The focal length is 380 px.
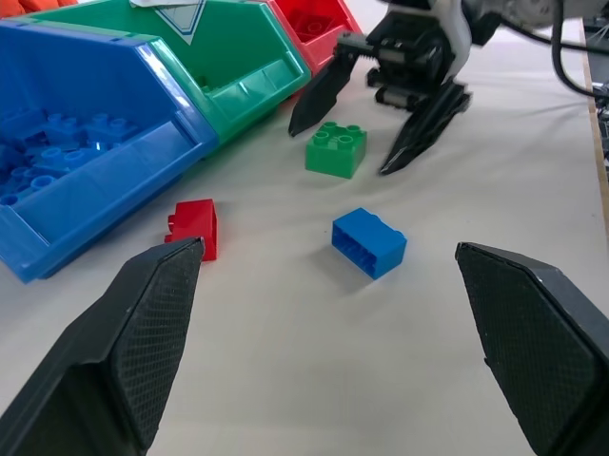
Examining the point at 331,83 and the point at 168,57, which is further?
the point at 331,83

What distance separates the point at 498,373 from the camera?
0.08 metres

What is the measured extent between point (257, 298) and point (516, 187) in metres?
0.17

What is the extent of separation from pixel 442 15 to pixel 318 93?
98mm

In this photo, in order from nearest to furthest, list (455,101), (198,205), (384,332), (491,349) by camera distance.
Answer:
1. (491,349)
2. (384,332)
3. (198,205)
4. (455,101)

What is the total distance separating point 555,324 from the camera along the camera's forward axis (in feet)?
0.21

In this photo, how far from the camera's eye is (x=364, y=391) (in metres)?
0.14

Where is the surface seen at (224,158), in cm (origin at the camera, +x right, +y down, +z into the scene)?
(-5.8, -5.3, 27.4)

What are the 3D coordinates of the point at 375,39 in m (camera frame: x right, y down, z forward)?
(0.047, -0.127, 0.248)

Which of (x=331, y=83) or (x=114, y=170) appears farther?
(x=331, y=83)

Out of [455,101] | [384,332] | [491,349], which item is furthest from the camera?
[455,101]

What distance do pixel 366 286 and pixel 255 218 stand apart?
0.08m

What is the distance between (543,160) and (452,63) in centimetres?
9.2

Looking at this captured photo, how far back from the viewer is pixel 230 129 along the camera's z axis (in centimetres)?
24.1

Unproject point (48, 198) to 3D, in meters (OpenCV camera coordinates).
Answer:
(-0.111, -0.014, 0.161)

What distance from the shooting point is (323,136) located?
0.818 feet

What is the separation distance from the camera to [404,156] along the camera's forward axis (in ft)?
0.80

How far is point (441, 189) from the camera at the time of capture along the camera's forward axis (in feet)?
0.77

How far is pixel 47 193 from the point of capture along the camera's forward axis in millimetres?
161

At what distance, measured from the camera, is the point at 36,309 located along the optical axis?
6.88 inches

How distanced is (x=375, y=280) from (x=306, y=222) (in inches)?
2.20

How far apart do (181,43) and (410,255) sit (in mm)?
287

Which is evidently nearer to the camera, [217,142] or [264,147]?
[217,142]
